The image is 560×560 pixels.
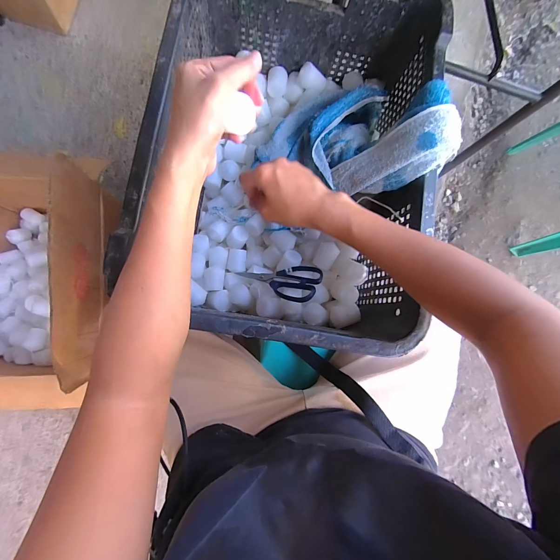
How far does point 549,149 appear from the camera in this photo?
1132 millimetres

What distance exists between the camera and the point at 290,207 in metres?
0.327

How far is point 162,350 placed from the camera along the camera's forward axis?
0.849ft

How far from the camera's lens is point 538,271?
104.4 centimetres

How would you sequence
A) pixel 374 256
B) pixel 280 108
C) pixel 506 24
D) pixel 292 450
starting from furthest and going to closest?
pixel 506 24, pixel 280 108, pixel 374 256, pixel 292 450

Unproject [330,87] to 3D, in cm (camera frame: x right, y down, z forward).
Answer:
(9.8, -37.5, 56.1)

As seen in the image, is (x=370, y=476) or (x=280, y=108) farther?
(x=280, y=108)

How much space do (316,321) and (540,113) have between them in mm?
1370

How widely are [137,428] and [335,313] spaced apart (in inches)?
13.14

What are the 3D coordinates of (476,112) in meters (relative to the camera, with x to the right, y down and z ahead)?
(0.772, -0.658, 1.131)

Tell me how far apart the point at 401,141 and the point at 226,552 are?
0.453m

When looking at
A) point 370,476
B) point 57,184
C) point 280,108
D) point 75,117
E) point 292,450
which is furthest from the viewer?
point 75,117

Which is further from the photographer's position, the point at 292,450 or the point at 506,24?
the point at 506,24

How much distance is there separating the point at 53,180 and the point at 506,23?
1802 mm

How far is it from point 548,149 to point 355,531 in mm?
1538

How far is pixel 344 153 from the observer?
0.444m

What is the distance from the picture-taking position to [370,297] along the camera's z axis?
0.476 m

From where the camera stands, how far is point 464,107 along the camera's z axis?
111.9 cm

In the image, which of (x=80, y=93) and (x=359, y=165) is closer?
(x=359, y=165)

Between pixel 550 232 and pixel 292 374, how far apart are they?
1.156 m

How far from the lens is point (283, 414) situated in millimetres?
399

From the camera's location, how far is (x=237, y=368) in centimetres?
46.5

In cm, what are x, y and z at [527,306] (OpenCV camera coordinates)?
(19.7, 2.1, 22.9)
